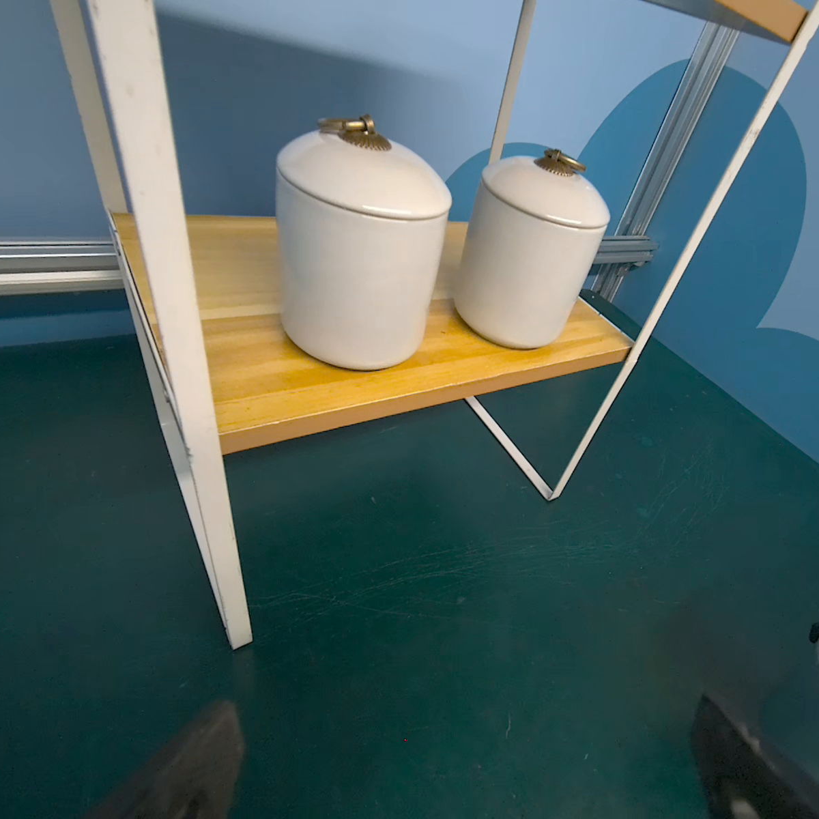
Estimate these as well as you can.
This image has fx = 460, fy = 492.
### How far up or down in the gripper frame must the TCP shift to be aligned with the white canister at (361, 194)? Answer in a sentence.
The gripper's vertical error to the white canister at (361, 194), expressed in its own frame, is 8.9 centimeters up.

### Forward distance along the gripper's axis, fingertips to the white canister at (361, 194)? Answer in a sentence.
The remaining forward travel before the fingers are even with the white canister at (361, 194) is 13.3 centimeters.

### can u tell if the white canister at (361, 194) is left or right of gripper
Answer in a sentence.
Horizontally, the white canister at (361, 194) is offset from the gripper to the left.

